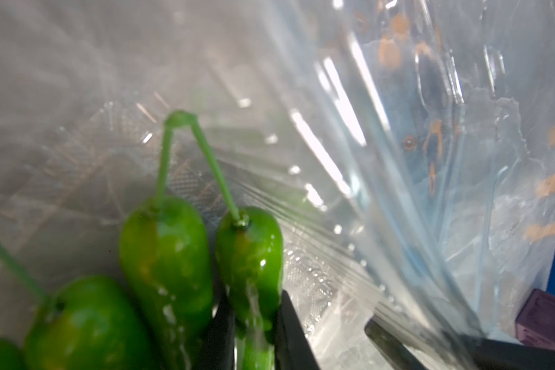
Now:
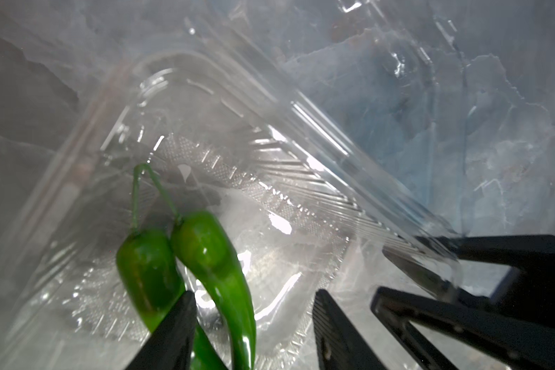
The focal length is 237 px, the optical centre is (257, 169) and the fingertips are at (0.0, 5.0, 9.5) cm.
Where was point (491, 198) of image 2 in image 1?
[479, 255]
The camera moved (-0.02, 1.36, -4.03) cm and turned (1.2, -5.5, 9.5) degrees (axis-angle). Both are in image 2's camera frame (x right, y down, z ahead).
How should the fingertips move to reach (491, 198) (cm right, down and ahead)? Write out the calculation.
In image 1: (479, 255)
Lens distortion: small
Corrected for the turn = (479, 255) rotated by (-1.2, 5.5, -9.5) degrees = (541, 226)
Parallax in x = 541 - 491 = 50 px
Pixels from centre = 541 - 257 = 284 px
Depth = (focal length · move right - pixels from centre · move ahead) / parallax = (237 · (-0.02) - 284 · (-4.03)) / 50 = (-4.74 - (-1144.52)) / 50 = 1139.78 / 50 = 22.8 cm
Right of the camera = (x - centre x) · depth / focal length = (491 - 257) · 22.8 / 237 = 22.5 cm
Down from the camera = (y - centre y) · depth / focal length = (198 - 169) · 22.8 / 237 = 2.8 cm
Offset = (right, down, depth) - fingertips = (22.5, 2.8, 22.8) - (0.0, 5.0, 9.5) = (22.5, -2.2, 13.3) cm
Would the fingertips close on that exact spot? no
